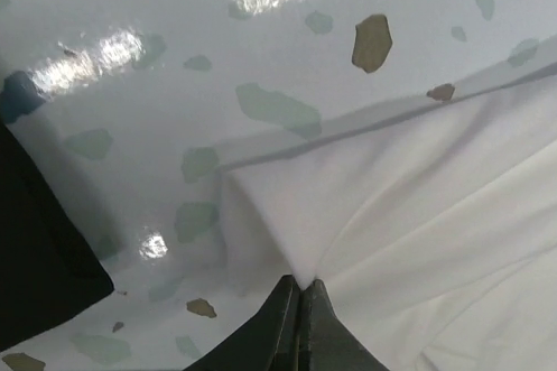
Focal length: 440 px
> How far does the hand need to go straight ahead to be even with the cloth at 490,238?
Approximately 34mm.
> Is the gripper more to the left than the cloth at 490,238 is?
Yes
